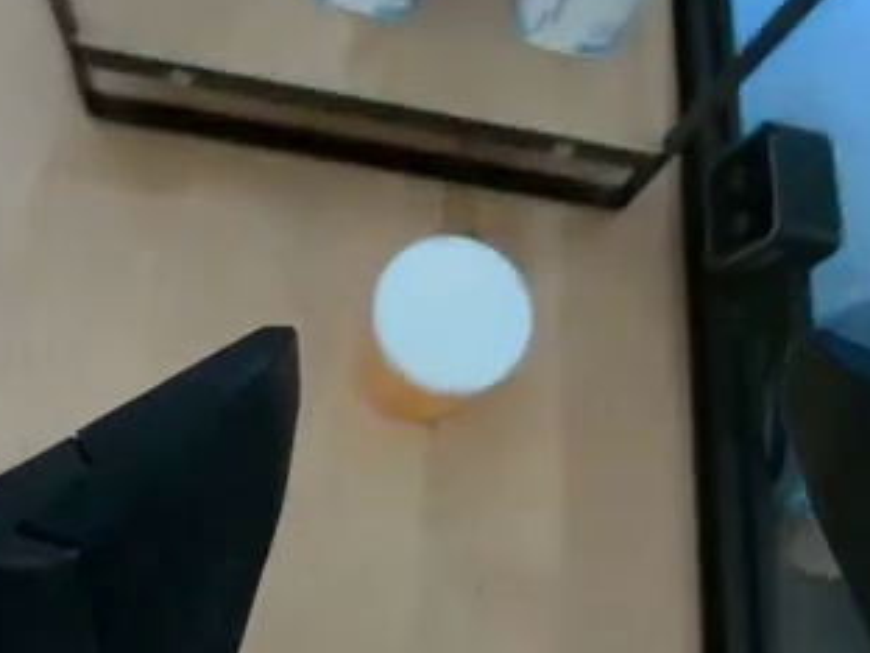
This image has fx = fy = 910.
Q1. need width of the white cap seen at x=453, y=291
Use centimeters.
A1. Roughly 4.5 centimetres

